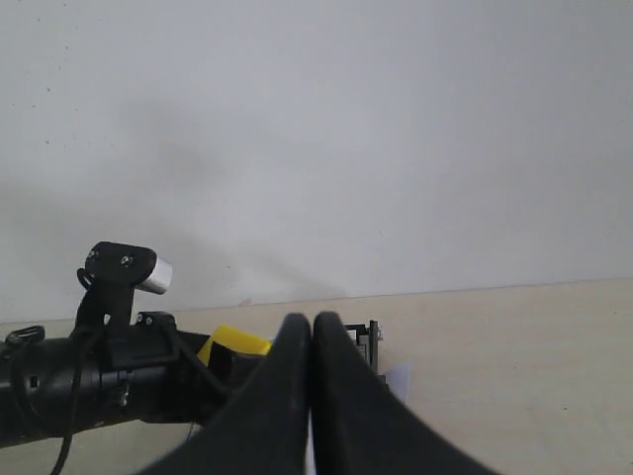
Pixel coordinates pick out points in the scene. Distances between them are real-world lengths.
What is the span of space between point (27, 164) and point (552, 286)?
73.4cm

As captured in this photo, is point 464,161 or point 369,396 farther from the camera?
point 464,161

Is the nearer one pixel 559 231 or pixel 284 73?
pixel 284 73

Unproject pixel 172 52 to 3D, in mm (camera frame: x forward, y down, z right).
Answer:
(593, -190, -168)

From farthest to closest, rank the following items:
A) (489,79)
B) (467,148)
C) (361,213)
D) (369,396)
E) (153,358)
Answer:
(361,213) → (467,148) → (489,79) → (153,358) → (369,396)

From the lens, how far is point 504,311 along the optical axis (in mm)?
627

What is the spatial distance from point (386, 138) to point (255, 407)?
0.554 m

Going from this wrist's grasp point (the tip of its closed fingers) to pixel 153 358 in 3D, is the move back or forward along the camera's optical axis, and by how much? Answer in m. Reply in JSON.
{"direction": "forward", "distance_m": 0.198}

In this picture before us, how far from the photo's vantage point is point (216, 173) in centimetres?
65.4

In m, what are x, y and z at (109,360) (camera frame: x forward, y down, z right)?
(0.300, 0.092, -0.123)

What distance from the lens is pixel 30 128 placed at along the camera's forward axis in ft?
2.156

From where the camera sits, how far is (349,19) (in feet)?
1.818

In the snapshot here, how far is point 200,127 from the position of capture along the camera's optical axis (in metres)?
0.629

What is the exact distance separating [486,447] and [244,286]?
0.392 m

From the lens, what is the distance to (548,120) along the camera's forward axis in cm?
57.7

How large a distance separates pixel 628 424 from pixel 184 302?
1.877 ft

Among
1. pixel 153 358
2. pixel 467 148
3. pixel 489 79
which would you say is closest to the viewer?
pixel 153 358

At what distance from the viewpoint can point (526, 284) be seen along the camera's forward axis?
672 mm

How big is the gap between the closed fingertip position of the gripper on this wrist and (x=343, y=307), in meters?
0.582

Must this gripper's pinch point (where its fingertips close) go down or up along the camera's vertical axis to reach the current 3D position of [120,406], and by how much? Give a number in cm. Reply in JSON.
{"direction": "down", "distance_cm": 8.7}

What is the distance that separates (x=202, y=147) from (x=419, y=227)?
0.306m

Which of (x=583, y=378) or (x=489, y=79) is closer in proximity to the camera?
(x=583, y=378)

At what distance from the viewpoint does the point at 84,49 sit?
1.985 ft

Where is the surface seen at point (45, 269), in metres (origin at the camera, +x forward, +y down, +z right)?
(0.752, 0.090, -0.405)

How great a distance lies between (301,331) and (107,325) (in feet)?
0.833

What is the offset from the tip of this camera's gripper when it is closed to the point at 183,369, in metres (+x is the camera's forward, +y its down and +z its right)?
(0.212, 0.073, -0.087)

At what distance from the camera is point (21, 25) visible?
0.601m
